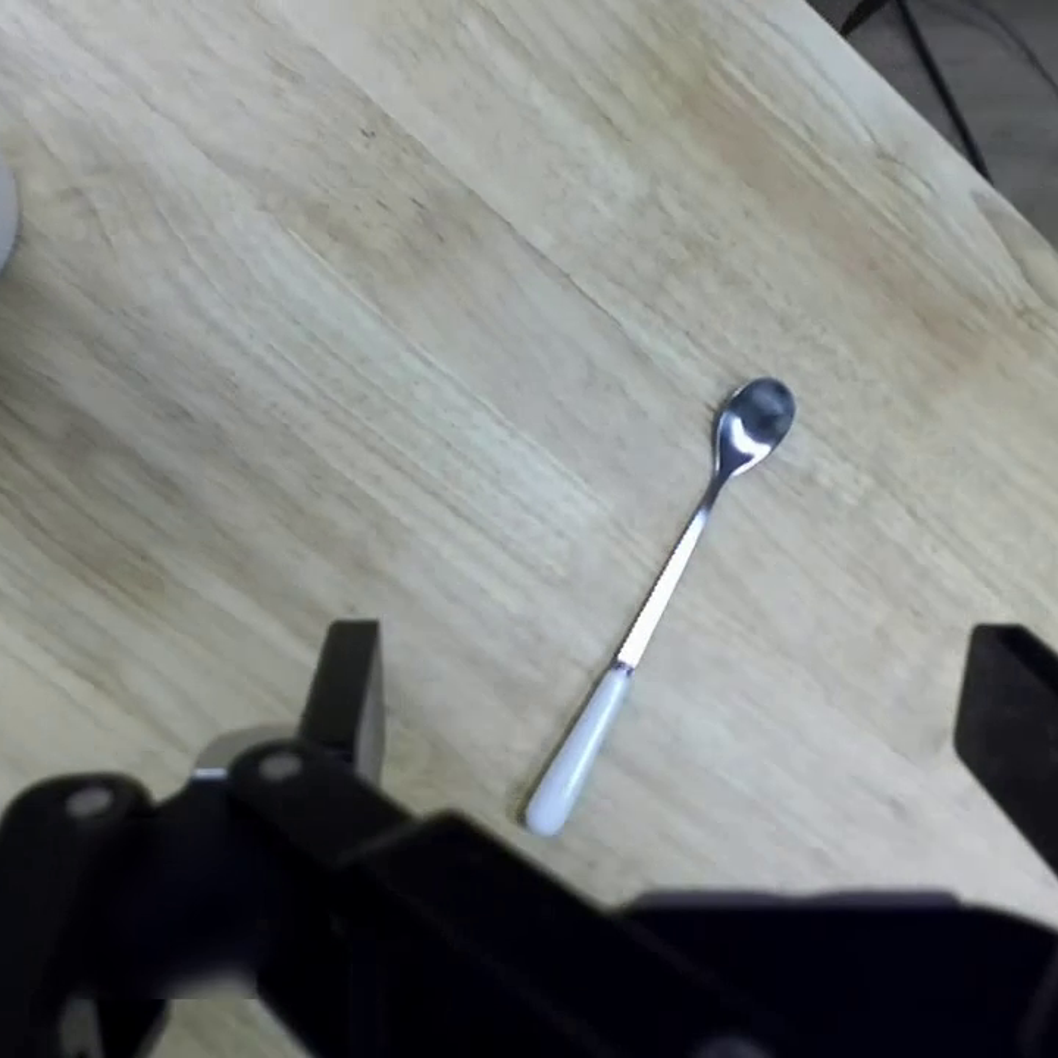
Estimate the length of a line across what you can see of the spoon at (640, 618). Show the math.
True size ≈ 17.9 cm
Endpoints: (523, 824), (777, 380)
Size in pixels = √((777 - 523)² + (824 - 380)²) = 512 px
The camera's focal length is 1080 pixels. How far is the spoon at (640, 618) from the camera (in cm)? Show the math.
Distance from the camera = focal length × true size / size in pixels = 1080 × 17.9 / 512 = 37.8 cm
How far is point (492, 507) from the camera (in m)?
0.364
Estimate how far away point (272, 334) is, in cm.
34.9
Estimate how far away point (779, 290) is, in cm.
38.7
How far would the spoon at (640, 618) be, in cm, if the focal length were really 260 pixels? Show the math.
Distance from the camera = focal length × true size / size in pixels = 260 × 17.9 / 512 = 9.1 cm
